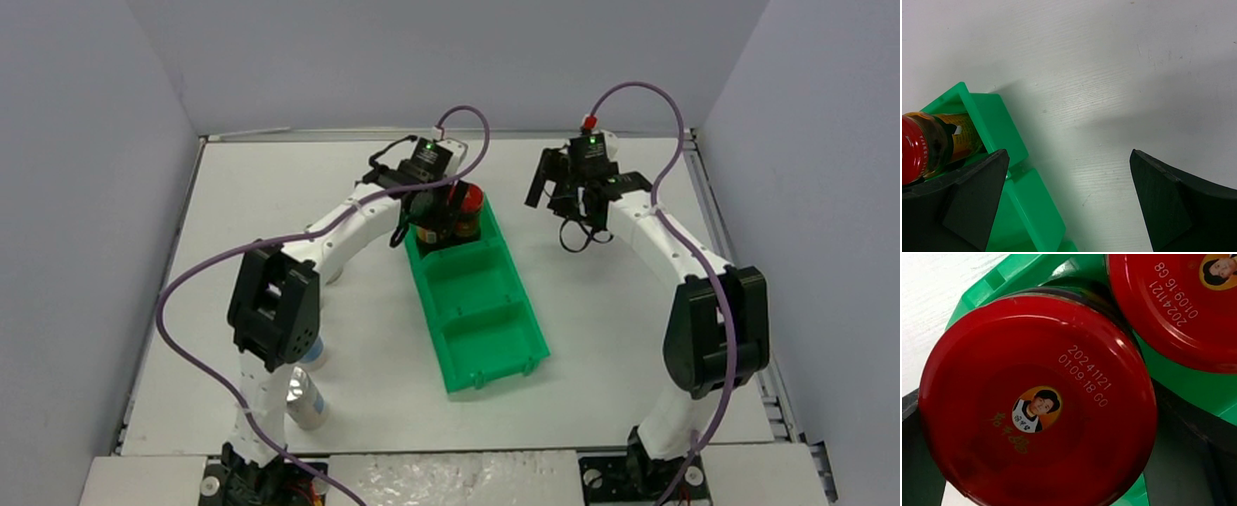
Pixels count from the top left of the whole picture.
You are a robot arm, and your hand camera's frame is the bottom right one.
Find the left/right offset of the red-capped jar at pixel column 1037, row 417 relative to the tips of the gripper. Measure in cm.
left 0.1 centimeters
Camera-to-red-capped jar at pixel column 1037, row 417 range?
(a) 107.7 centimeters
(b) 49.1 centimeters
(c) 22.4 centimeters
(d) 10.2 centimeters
d
